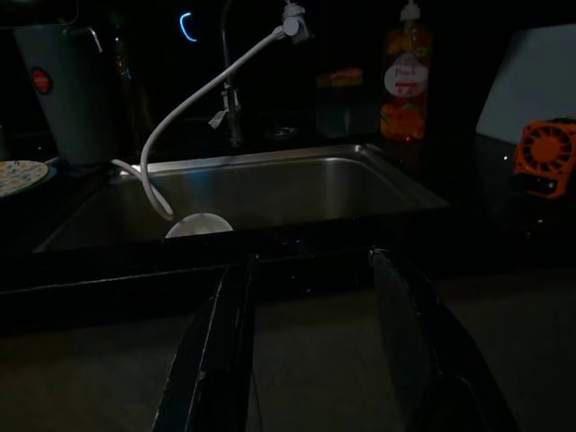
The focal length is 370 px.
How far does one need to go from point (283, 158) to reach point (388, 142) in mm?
213

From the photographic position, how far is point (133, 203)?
697 mm

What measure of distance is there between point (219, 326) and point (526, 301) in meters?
0.46

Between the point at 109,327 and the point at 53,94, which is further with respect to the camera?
the point at 53,94

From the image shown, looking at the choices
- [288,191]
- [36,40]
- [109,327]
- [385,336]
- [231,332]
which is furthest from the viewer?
[288,191]

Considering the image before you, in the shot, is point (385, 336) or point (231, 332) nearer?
point (231, 332)

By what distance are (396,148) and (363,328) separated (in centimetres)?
39.1

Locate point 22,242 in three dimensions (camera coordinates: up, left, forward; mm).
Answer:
(-40, 312, 435)

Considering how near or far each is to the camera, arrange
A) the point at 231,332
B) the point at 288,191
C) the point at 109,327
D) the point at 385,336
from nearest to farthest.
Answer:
the point at 231,332
the point at 385,336
the point at 109,327
the point at 288,191

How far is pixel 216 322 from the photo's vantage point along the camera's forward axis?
0.250ft

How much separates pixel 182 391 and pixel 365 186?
63.6cm

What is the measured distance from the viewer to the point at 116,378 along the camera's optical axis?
0.40 metres

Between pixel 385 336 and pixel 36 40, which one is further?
pixel 36 40

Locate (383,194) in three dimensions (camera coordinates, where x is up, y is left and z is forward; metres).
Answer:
(0.023, -0.161, 0.607)

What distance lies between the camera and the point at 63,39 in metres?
0.60

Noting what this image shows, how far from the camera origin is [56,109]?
2.109 feet

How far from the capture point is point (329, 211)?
2.545 feet

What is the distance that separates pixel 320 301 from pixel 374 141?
44.8 cm

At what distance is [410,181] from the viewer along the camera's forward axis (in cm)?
54.0

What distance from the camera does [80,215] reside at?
22.17 inches

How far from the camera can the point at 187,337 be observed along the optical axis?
0.07 meters

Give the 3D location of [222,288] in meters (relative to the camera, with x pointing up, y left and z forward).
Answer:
(-0.019, 0.015, 0.086)
